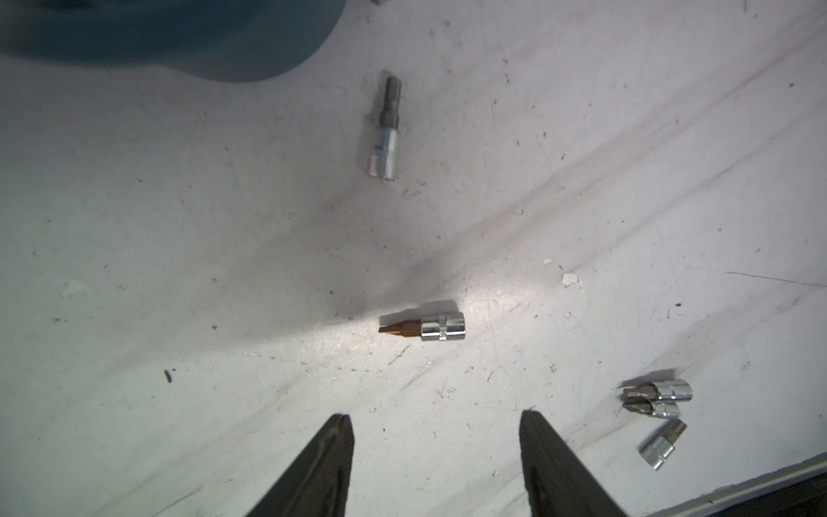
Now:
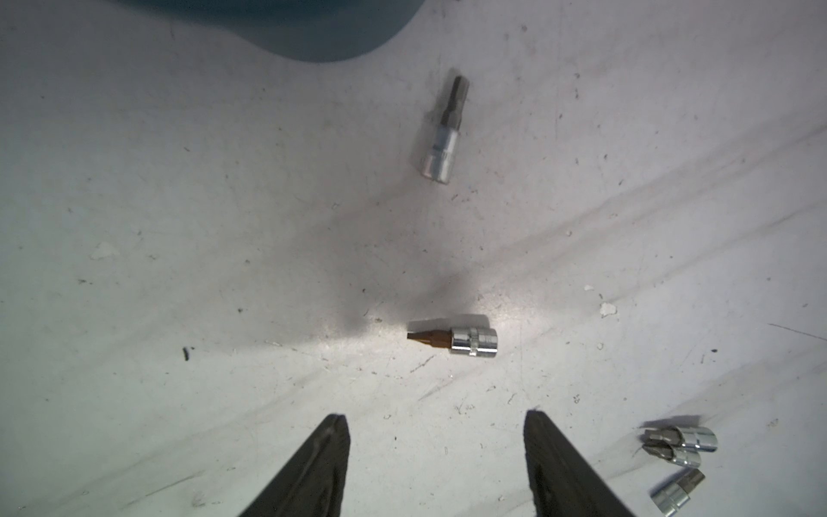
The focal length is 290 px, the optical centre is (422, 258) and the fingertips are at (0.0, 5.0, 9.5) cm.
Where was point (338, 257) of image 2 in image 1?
[301, 264]
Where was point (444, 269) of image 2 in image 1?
[406, 262]
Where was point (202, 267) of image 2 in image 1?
[171, 291]
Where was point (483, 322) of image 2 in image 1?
[451, 307]
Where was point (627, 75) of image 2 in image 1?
[553, 54]
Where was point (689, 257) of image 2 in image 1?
[640, 219]
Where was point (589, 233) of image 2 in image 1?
[540, 209]
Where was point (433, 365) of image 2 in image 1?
[409, 355]
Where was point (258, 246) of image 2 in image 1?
[223, 263]
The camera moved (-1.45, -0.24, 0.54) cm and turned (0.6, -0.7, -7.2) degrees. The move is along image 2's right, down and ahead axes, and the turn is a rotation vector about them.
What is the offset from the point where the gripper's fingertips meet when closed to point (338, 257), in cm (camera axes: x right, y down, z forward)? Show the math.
Match in image 1: (301, 264)
Lens distortion: small
Corrected for the turn = (301, 264) rotated by (-0.6, 0.7, 7.2) degrees = (305, 252)
Disparity in x = 305 − 338 = -33 px
Pixels from centre = 305 − 422 = -117 px
Depth = (focal length × move right − pixels from centre × move ahead) ÷ disparity = (290 × (-1.45) − (-117) × 0.54) ÷ (-33) = (-420.5 − (-63.18)) ÷ (-33) = -357.32 ÷ (-33) = 10.8 cm
Right of the camera = (x − centre x) × depth ÷ focal length = (338 − 422) × 10.8 ÷ 290 = -3.1 cm
Down from the camera = (y − centre y) × depth ÷ focal length = (257 − 258) × 10.8 ÷ 290 = 0.0 cm
From the fingertips = (right, down, depth) − fingertips = (-3.1, 0.0, 10.8) − (0.0, 5.0, 9.5) = (-3.1, -5.0, 1.3) cm
Between the fingers? no
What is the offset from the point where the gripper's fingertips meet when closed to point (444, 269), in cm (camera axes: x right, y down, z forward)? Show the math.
Match in image 1: (406, 262)
Lens distortion: small
Corrected for the turn = (406, 262) rotated by (-0.6, 0.7, 7.2) degrees = (409, 263)
Disparity in x = 409 − 444 = -35 px
Pixels from centre = 409 − 422 = -13 px
Depth = (focal length × move right − pixels from centre × move ahead) ÷ disparity = (290 × (-1.45) − (-13) × 0.54) ÷ (-35) = (-420.5 − (-7.02)) ÷ (-35) = -413.48 ÷ (-35) = 11.8 cm
Right of the camera = (x − centre x) × depth ÷ focal length = (444 − 422) × 11.8 ÷ 290 = 0.9 cm
Down from the camera = (y − centre y) × depth ÷ focal length = (269 − 258) × 11.8 ÷ 290 = 0.4 cm
From the fingertips = (right, down, depth) − fingertips = (0.9, 0.4, 11.8) − (0.0, 5.0, 9.5) = (0.9, -4.6, 2.3) cm
Between the fingers? no
